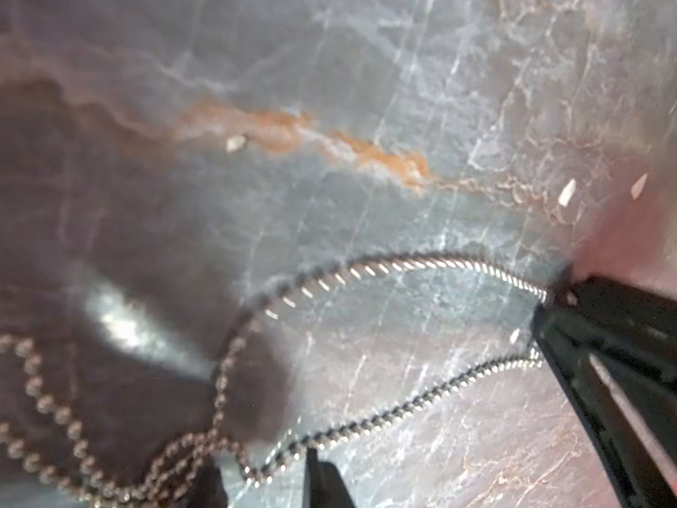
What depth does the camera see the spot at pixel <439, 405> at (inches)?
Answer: 5.9 inches
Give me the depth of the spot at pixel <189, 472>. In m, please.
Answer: 0.091 meters
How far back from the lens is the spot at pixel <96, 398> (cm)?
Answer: 7.1 centimeters
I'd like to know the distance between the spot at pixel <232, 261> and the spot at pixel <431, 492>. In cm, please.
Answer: 12.8 centimeters
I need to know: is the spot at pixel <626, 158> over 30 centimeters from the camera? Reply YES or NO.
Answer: NO
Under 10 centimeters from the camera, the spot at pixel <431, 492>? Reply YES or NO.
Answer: NO
